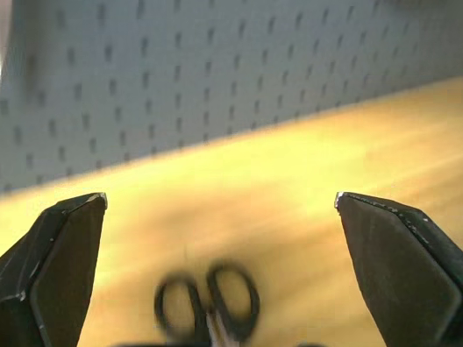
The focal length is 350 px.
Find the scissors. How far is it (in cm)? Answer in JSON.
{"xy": [203, 335], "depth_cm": 19.4}
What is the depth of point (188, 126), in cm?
29.8
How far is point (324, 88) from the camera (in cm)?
32.7
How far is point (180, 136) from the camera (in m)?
0.30
